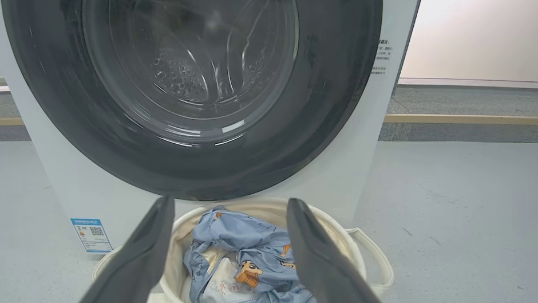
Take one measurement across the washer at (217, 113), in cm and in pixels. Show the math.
Actual size ≈ 59.1 cm
Edges: (20, 113), (384, 113)
Apparent size = 384 - 20 = 364 px
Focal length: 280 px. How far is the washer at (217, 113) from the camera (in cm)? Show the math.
Distance from the camera = focal length · actual size / apparent size = 280 · 59.1 / 364 = 45.5 cm
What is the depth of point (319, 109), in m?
0.400
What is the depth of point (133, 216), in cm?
57.2
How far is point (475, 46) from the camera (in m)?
1.274
